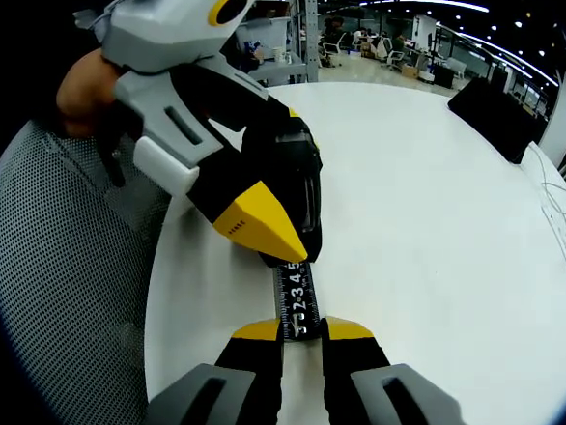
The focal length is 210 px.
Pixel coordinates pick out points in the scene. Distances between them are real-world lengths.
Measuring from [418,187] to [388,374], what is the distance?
190 millimetres

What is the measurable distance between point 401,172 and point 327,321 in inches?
7.05

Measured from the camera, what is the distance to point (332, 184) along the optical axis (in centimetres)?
19.3

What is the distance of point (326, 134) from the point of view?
25.3 centimetres

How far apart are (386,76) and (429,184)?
4.117 m

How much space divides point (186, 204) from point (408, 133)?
310 millimetres

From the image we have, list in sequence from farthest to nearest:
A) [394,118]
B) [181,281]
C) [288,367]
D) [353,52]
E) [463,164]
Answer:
1. [353,52]
2. [394,118]
3. [463,164]
4. [181,281]
5. [288,367]

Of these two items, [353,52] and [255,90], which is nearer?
[255,90]

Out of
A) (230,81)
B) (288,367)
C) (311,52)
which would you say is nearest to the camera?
(288,367)

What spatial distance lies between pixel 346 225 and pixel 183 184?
0.127 meters

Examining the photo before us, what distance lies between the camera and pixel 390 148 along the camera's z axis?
0.226 m

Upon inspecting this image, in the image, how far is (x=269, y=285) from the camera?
139 millimetres

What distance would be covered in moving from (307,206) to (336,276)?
6.1cm

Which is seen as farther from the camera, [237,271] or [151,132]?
[237,271]

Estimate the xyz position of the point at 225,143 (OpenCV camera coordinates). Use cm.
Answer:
(-2.8, -3.4, 9.4)

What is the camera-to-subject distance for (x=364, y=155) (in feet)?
0.720

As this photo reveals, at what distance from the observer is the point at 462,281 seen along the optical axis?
0.373 ft

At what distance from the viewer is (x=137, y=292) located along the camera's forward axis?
14.8 centimetres

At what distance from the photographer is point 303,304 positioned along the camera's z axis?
11.5 centimetres

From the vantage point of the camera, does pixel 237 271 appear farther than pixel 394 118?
No

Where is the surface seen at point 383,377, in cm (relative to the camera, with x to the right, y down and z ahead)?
(3.3, 5.4, 4.5)

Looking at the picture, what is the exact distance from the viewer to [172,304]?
13.4cm

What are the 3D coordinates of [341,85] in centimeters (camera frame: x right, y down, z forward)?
(12.9, -29.7, 39.7)
